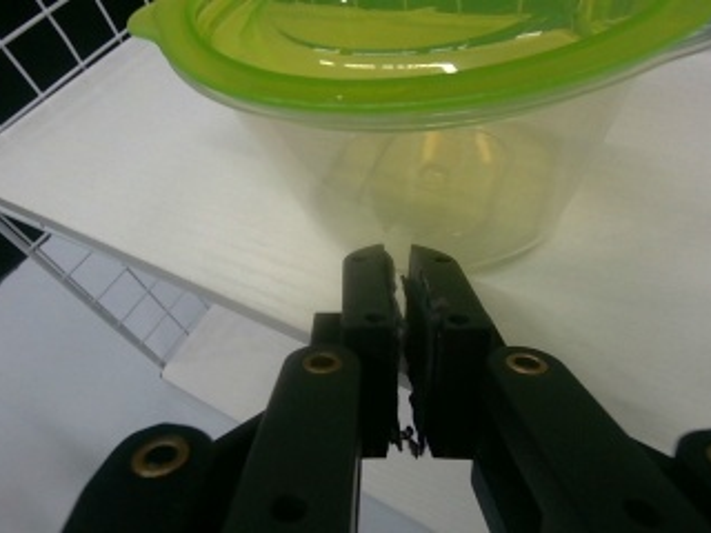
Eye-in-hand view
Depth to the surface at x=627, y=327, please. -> 9.9 cm
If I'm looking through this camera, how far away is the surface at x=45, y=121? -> 20.5 cm
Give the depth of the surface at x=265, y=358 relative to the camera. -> 33.3 cm
